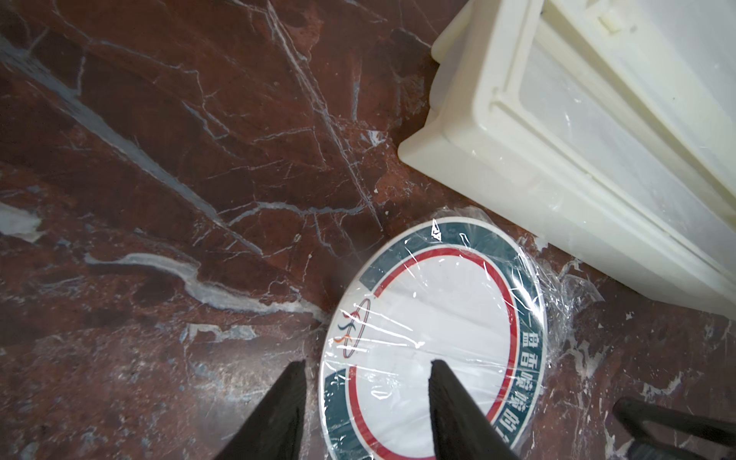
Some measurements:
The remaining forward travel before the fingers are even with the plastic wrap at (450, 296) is 0.082 meters.
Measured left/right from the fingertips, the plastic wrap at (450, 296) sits 0.060 meters right.
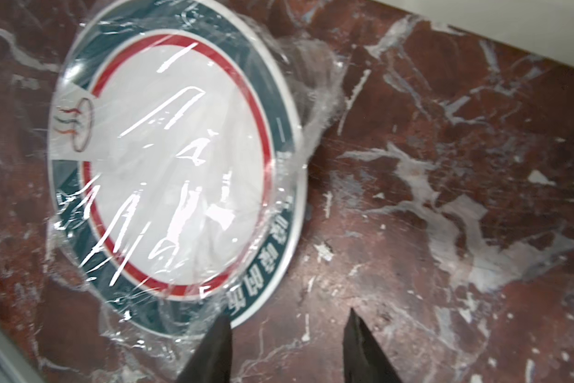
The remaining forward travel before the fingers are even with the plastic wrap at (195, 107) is 0.108 meters.
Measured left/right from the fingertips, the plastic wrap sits 0.053 meters left.
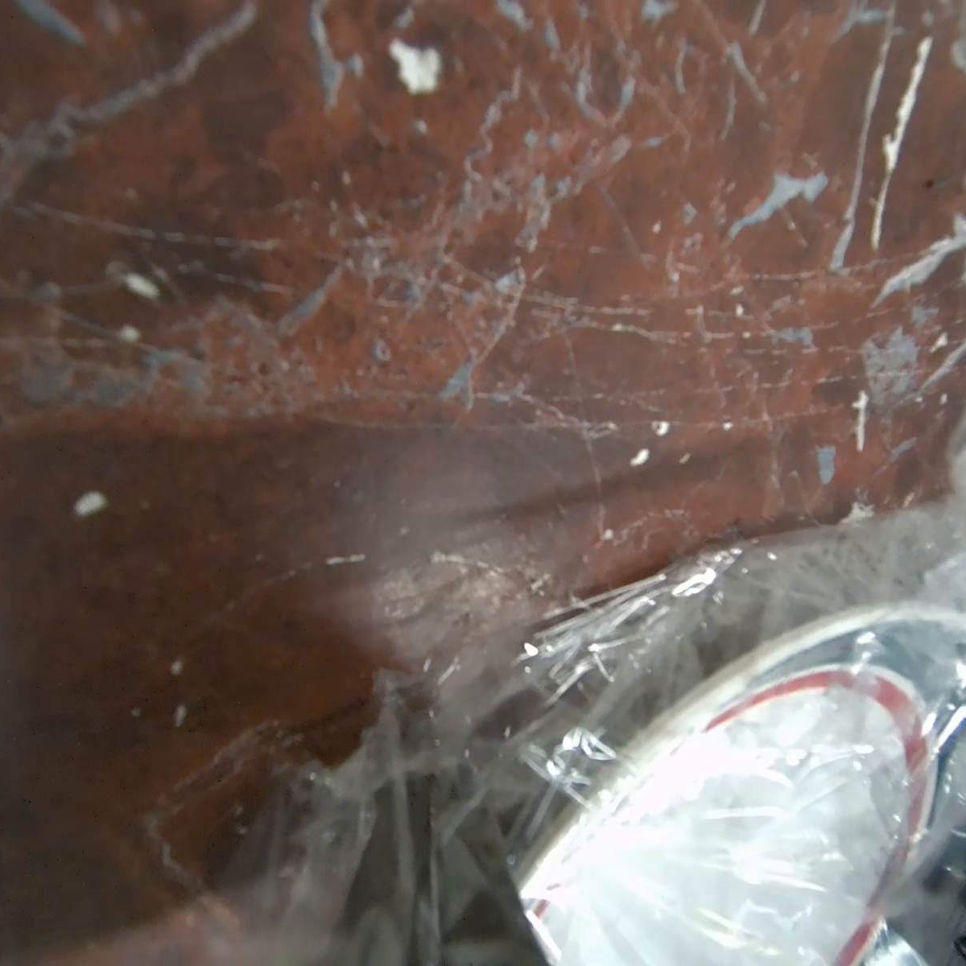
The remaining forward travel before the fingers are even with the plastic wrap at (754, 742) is 0.019 meters.
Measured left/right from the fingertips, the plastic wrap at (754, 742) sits 0.070 meters right.
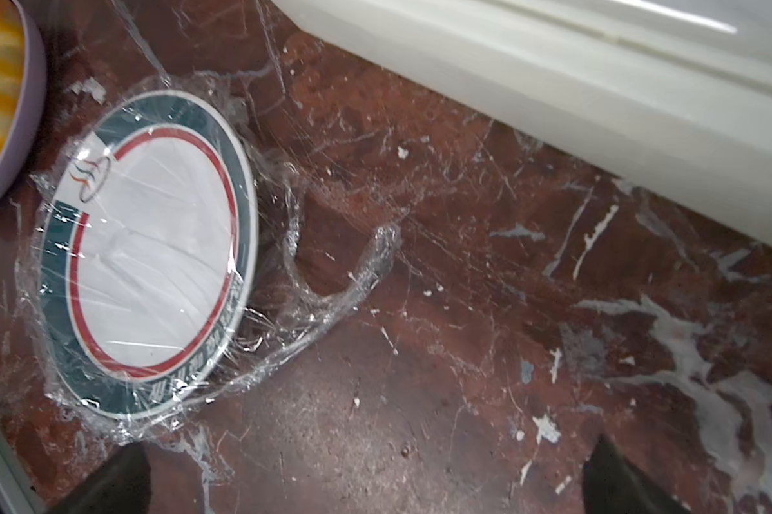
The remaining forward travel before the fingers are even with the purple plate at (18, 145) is 0.253 meters.
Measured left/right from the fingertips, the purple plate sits 0.265 meters left.
